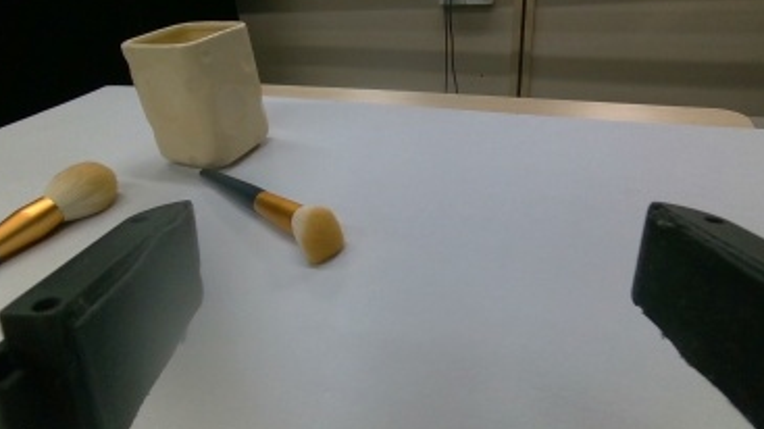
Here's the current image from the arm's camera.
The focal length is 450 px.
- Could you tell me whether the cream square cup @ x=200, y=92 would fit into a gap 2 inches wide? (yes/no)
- no
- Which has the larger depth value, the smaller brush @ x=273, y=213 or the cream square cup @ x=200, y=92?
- My answer is the cream square cup.
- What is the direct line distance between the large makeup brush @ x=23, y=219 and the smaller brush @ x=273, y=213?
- That's roughly 6.9 inches.
